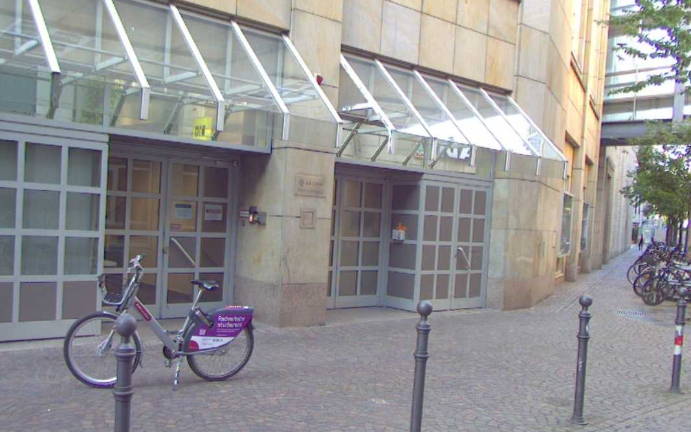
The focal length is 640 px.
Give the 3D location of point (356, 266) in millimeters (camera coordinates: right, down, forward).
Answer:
(171, 848, 11293)

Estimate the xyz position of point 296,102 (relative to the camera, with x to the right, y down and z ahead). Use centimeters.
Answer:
(-68, -148, 869)

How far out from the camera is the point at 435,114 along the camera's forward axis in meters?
11.1

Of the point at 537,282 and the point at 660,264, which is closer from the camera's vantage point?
the point at 537,282

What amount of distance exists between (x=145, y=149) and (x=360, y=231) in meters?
4.63

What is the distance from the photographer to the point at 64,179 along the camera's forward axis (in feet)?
22.8

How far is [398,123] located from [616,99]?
59.8 feet

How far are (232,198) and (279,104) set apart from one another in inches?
99.4

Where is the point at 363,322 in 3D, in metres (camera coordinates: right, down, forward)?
(0.25, 1.48, 9.34)

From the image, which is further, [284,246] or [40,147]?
[284,246]

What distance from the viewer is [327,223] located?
10734 mm

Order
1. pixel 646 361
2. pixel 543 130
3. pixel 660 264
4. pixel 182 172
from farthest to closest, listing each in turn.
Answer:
pixel 660 264
pixel 543 130
pixel 182 172
pixel 646 361

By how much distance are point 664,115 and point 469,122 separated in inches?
685

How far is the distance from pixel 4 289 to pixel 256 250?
11.4ft

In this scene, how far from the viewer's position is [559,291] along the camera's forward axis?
15611 mm

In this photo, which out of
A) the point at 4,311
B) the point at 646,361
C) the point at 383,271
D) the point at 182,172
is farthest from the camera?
the point at 383,271

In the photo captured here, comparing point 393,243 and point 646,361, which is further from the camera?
point 393,243

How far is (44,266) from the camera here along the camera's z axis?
6.88 metres

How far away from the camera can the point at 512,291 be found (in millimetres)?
12588

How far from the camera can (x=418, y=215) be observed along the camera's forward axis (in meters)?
11.2

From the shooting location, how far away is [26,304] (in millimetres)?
6570

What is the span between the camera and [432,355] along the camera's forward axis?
7.76 metres

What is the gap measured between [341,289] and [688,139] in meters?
14.1
